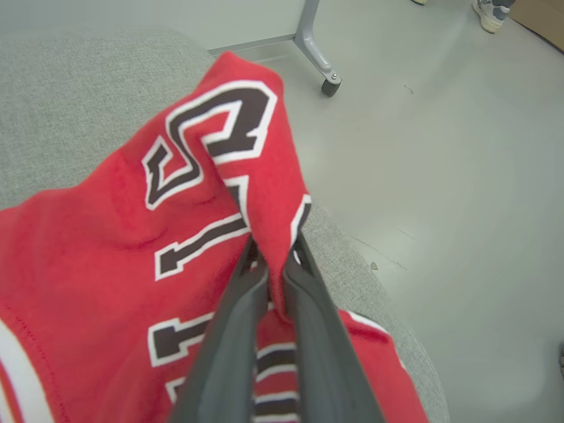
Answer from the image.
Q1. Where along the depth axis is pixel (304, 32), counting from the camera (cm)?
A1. 83.0 centimeters

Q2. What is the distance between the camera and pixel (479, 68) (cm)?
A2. 130.5 centimeters

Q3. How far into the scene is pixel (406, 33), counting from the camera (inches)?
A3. 50.1 inches

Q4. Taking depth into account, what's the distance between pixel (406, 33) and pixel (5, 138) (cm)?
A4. 150.0 centimeters

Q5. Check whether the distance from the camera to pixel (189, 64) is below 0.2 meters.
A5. No

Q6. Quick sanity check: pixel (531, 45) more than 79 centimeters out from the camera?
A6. Yes

